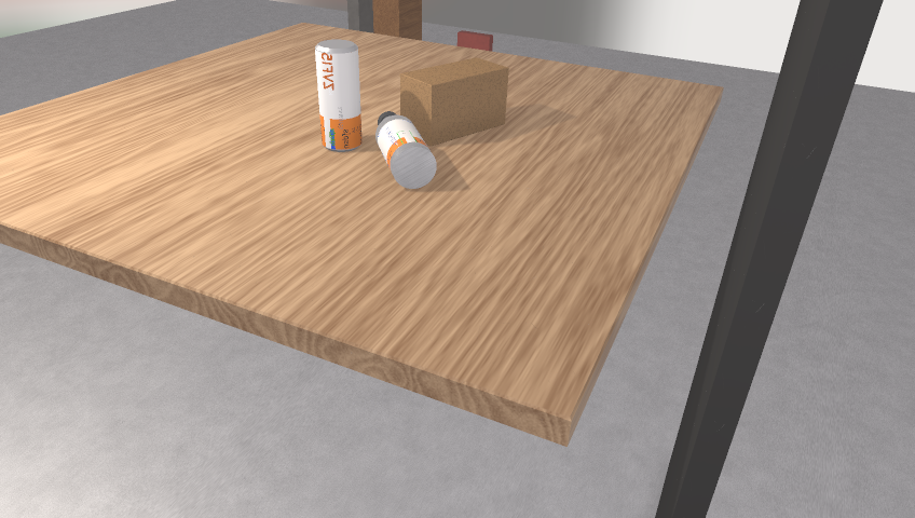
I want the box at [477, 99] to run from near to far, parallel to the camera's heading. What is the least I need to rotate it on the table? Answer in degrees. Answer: About 47°
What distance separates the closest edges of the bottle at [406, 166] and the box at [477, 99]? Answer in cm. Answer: About 2 centimeters
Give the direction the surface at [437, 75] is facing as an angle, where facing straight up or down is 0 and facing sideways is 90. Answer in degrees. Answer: About 0°
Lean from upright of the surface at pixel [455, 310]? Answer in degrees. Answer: About 90°
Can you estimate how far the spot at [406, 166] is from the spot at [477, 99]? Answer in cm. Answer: About 21 centimeters
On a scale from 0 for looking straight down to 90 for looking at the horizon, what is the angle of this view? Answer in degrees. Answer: About 59°
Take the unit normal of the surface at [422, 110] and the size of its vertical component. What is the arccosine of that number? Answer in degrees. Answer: About 90°
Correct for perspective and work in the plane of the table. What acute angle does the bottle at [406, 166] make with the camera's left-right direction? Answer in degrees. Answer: About 74°
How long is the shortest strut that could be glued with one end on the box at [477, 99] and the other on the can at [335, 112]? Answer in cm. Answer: About 7 centimeters
